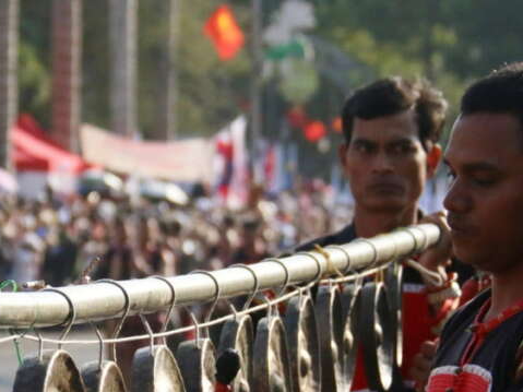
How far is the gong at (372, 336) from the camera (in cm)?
957.5
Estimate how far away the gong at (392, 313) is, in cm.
989.1
